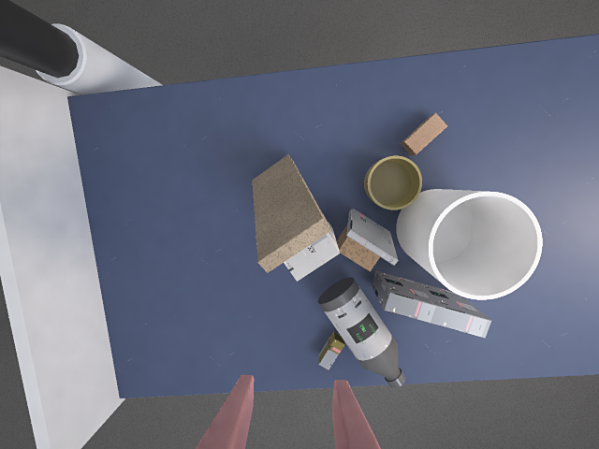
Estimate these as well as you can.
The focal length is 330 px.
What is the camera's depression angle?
around 82 degrees

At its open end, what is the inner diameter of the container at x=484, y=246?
around 11 centimetres

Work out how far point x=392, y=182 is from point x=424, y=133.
around 8 centimetres

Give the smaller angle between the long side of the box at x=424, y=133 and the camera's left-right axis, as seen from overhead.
around 43 degrees

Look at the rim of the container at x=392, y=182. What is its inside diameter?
around 7 centimetres

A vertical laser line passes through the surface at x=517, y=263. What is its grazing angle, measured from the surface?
around 0 degrees

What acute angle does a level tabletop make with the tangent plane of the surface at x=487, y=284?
around 90 degrees

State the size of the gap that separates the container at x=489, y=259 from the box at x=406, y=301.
around 3 centimetres

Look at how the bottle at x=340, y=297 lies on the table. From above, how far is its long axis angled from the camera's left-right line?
around 56 degrees

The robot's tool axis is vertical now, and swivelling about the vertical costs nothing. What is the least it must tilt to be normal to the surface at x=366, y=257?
around 0 degrees

